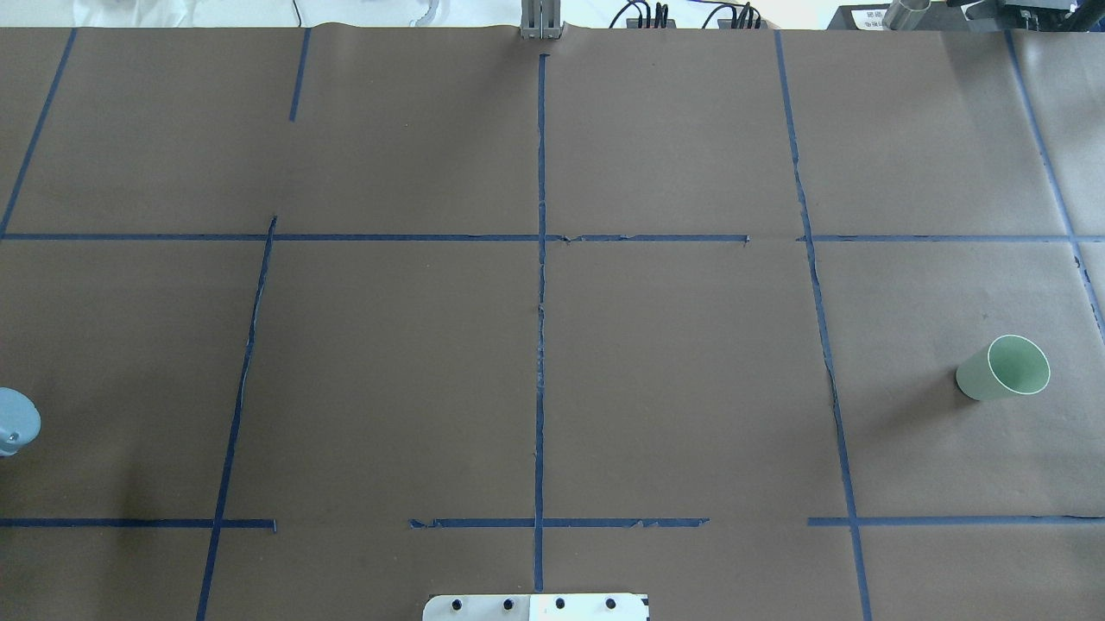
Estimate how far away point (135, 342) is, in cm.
83.1
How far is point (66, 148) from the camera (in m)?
0.940
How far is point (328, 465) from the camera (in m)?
0.780
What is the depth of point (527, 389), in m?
0.816
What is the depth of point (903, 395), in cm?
81.9
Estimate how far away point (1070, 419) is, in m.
0.806
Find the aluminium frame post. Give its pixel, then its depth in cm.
(539, 19), 98.9 cm
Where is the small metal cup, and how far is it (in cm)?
(902, 15), 107.6 cm
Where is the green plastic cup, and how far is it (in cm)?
(1010, 365), 79.7 cm
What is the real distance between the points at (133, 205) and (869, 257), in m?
1.103
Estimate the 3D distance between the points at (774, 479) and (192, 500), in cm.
73.9
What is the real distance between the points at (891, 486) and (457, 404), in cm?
57.4
